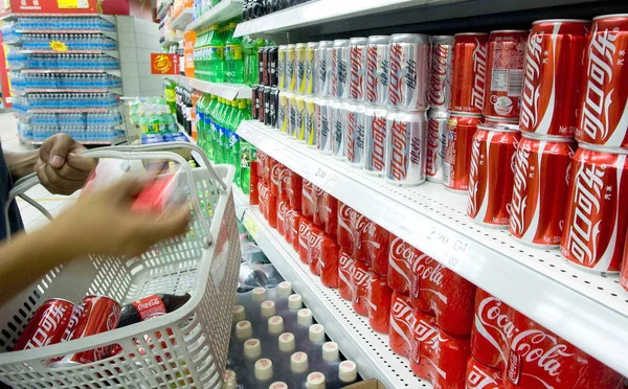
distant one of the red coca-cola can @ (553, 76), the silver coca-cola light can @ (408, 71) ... silver coca-cola light can
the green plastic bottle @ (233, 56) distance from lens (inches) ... 90.2
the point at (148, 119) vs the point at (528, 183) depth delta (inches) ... 100.1
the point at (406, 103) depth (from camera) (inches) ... 38.7
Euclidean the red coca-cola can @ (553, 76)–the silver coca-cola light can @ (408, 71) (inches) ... 10.1
